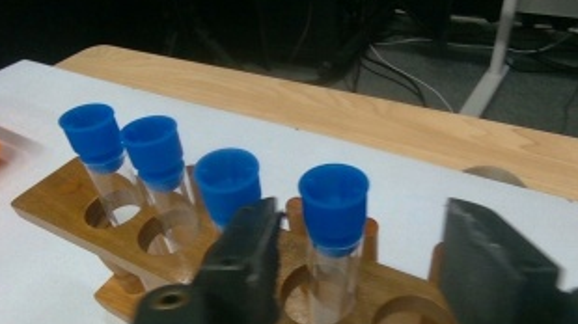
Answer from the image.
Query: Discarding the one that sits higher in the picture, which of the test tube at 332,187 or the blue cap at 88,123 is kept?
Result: The test tube
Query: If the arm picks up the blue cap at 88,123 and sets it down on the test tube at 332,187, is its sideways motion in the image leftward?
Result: No
